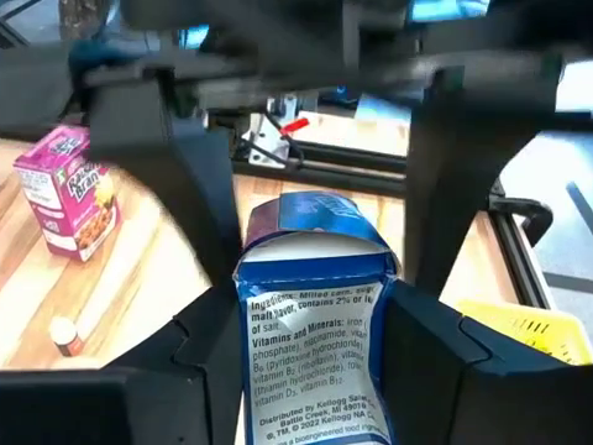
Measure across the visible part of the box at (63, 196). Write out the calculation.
Physical span ≈ 7.8 cm
Opposite edges: (33, 210), (109, 177)
Span in the image = √((109 - 33)² + (210 - 177)²) = 83 px
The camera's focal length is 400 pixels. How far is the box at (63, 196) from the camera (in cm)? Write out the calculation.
Depth = focal length × physical span / span in the image = 400 × 7.8 / 83 = 37.6 cm
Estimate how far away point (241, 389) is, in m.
0.088
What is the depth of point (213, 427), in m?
0.066
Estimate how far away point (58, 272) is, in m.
0.415
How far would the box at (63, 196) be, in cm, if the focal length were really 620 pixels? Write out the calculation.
Depth = focal length × physical span / span in the image = 620 × 7.8 / 83 = 58.3 cm
